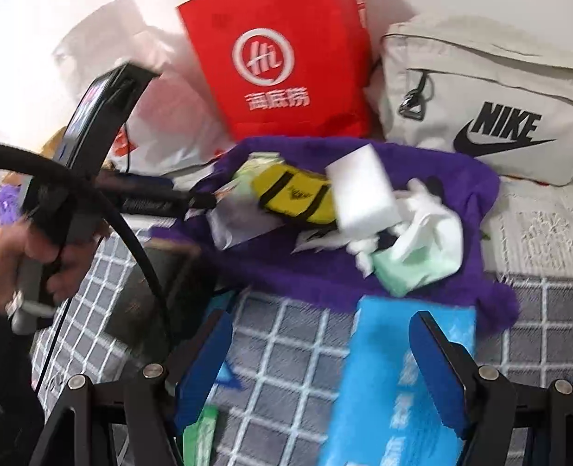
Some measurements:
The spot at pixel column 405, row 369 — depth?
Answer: The camera is 15.2 centimetres from the spot at pixel column 405, row 369.
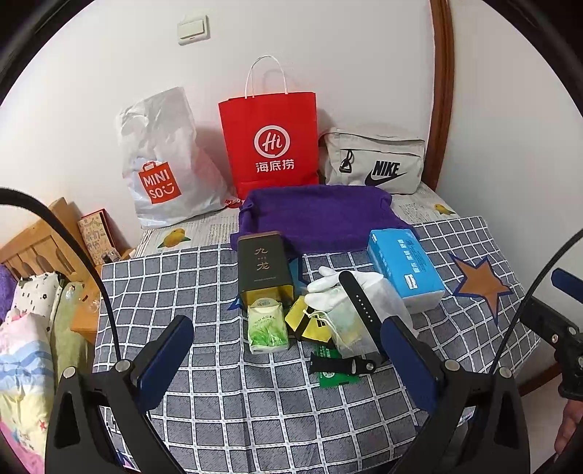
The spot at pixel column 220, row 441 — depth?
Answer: The camera is 20.1 centimetres from the spot at pixel column 220, row 441.
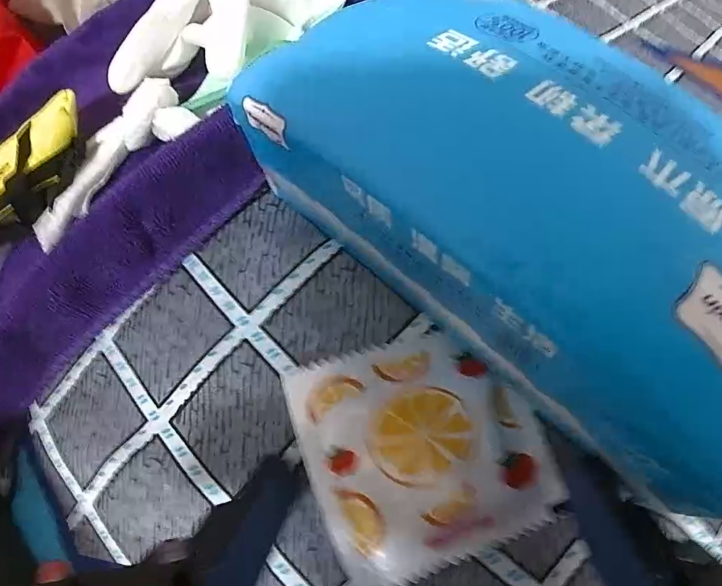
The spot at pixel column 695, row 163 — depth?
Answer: The camera is 7.3 centimetres from the spot at pixel column 695, row 163.
